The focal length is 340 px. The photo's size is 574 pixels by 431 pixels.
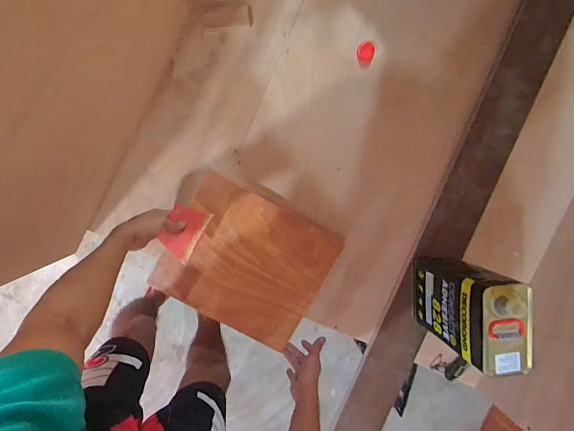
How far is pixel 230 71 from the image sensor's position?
2.499 ft

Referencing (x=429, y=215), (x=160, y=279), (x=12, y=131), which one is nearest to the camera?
(x=12, y=131)

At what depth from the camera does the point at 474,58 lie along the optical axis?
812mm

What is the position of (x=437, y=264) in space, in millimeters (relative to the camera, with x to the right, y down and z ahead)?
(308, 101, 735)

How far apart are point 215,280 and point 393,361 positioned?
0.49 metres

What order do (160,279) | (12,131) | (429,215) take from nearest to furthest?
(12,131)
(160,279)
(429,215)

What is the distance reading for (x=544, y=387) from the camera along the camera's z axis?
2.628 ft

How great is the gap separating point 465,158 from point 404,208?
0.18 m

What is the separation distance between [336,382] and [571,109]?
1.11 meters

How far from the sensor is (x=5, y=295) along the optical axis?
1.12 meters

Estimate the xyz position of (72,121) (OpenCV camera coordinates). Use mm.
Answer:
(-328, -144, 489)

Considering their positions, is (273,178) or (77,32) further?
(273,178)

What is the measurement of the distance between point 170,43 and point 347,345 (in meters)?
1.14

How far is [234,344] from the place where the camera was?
1.30m

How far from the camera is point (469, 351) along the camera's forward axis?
2.198 feet

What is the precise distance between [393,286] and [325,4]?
0.68 m

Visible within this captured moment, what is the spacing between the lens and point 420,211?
0.84m

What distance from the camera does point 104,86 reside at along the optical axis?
0.52 metres

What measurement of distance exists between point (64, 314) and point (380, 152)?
2.291 feet

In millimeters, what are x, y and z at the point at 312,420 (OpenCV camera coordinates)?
(42, 363, 608)

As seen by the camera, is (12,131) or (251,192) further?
(251,192)

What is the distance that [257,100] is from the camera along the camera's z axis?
784 millimetres

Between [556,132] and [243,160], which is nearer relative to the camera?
[243,160]
